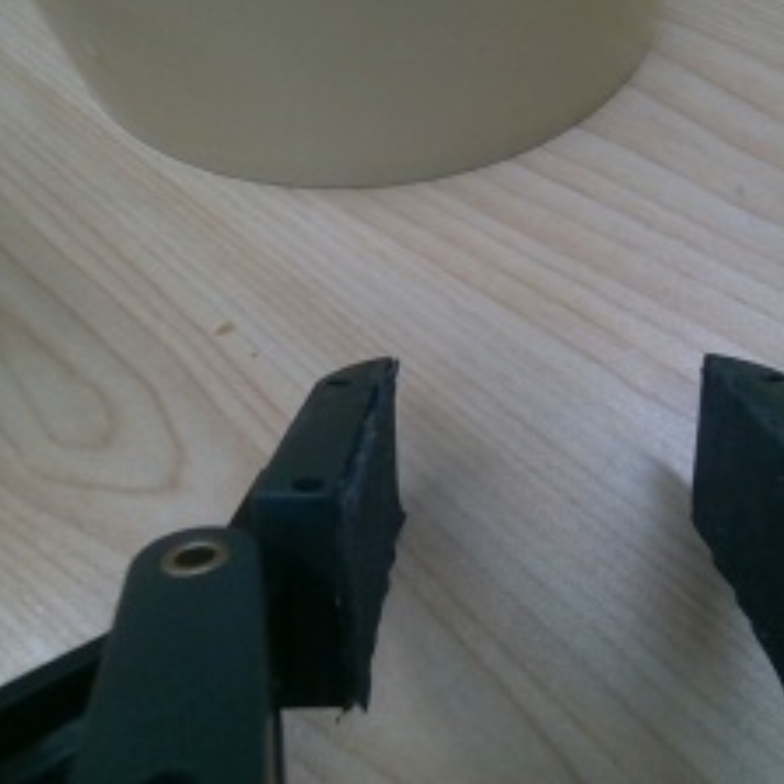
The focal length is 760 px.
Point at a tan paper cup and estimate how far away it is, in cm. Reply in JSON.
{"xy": [313, 64], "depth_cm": 11.9}
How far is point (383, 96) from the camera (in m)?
0.12
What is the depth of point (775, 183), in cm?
14.3
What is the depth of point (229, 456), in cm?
11.4
